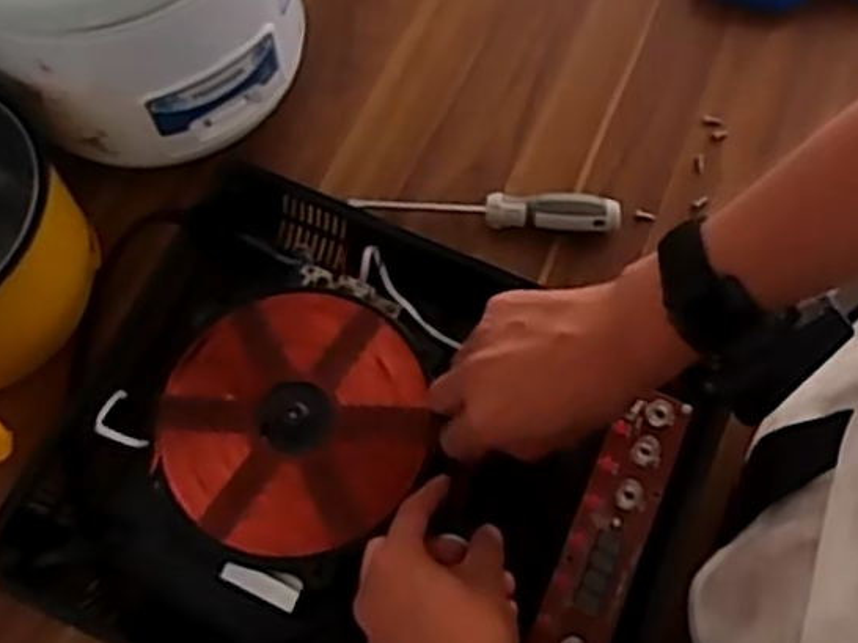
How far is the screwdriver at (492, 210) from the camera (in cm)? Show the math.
Edge pixels: (352, 206), (621, 206)
Actual size parallel to the image plane ~ 18.2 cm
Size in the image = 621 - 352 = 269 px
Focal length ~ 980 px
Distance from the camera = focal length * actual size / size in the image = 980 * 18.2 / 269 = 66.3 cm
